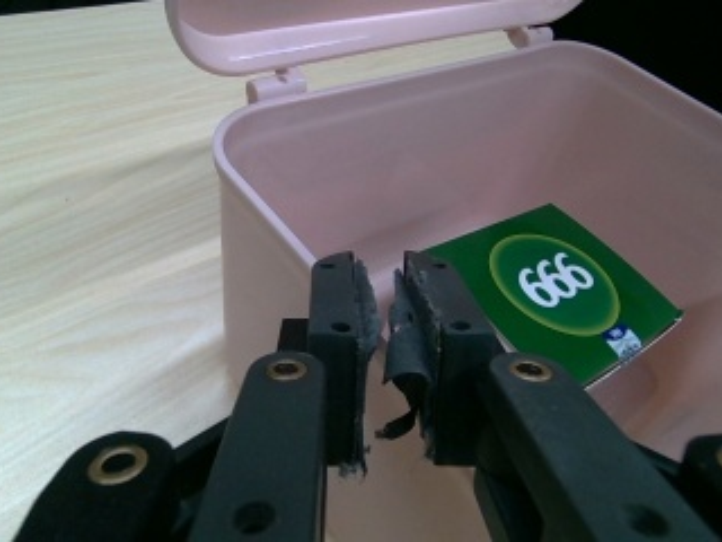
Out of the pink box seen at column 583, row 136 and pixel column 91, row 50, the one further from the camera is pixel column 91, row 50.
Out of pixel column 292, row 400 and pixel column 23, row 308, the one further from the camera is pixel column 23, row 308.
Out of pixel column 294, row 303 and pixel column 632, row 95, the one further from the camera is pixel column 632, row 95.
